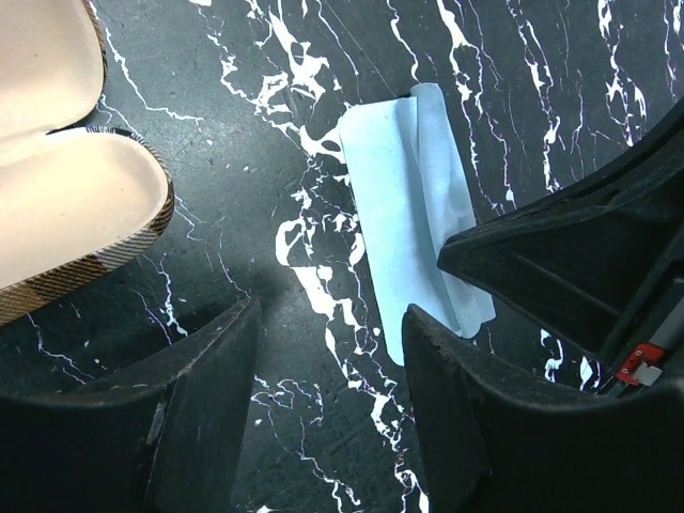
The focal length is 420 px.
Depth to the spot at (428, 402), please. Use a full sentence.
Measured from the camera, the spot at (428, 402) is 10.8cm away.
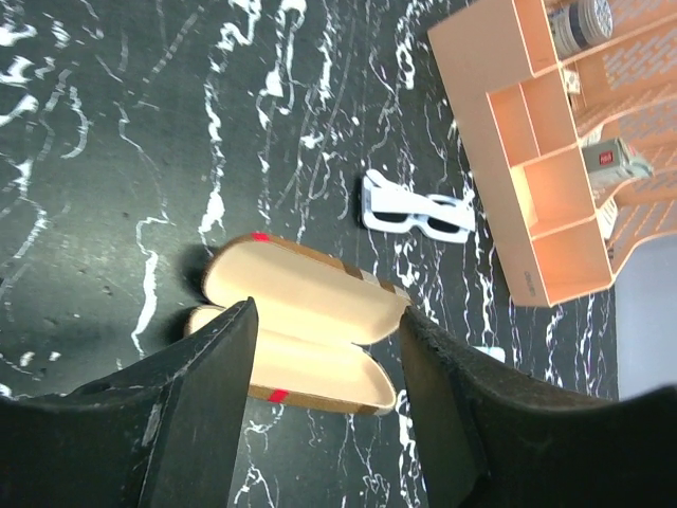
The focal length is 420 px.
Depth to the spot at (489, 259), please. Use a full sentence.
Measured from the camera, the spot at (489, 259) is 46.8cm away.
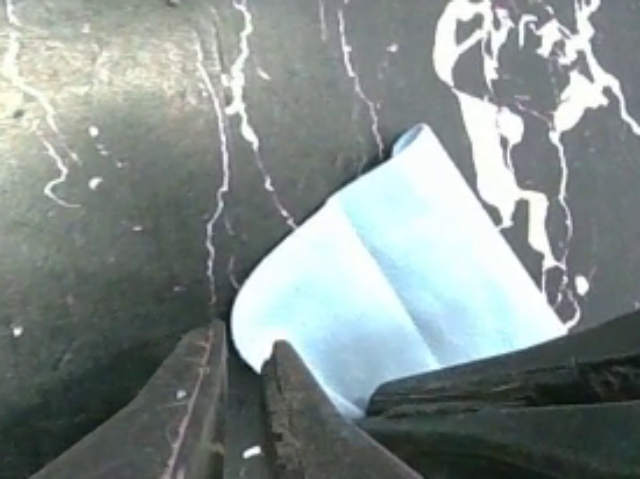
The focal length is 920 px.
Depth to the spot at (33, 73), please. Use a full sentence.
Measured from the camera, the spot at (33, 73) is 15.7cm away.
